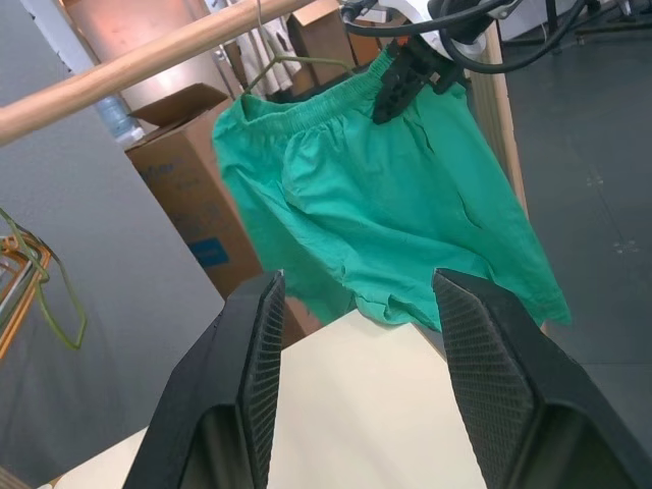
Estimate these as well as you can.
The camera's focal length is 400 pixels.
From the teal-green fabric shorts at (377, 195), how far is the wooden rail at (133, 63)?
Close to 264 mm.
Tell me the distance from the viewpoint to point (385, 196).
Roughly 445 mm from the viewpoint.
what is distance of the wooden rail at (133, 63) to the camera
318 mm, roughly.
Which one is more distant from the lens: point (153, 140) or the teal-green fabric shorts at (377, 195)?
I think point (153, 140).
